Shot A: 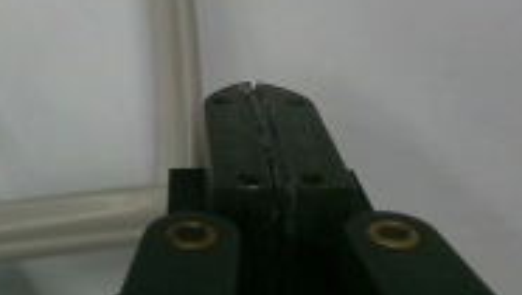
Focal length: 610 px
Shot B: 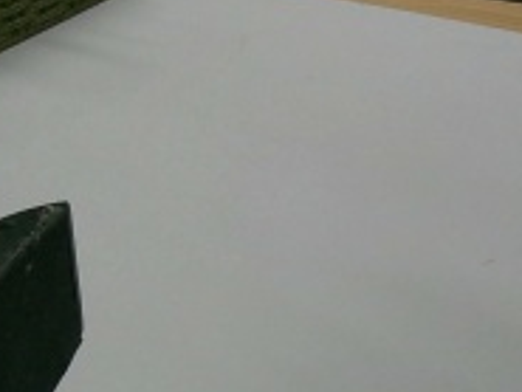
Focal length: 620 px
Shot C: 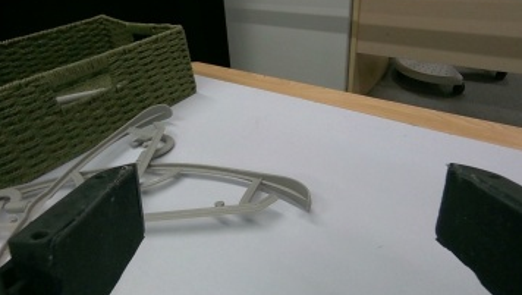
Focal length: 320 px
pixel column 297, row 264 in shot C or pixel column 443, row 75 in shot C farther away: pixel column 443, row 75 in shot C
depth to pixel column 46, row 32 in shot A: 13.1 centimetres
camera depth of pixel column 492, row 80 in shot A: 13.0 centimetres
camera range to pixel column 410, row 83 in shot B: 38.9 centimetres
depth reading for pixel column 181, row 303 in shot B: 26.9 centimetres
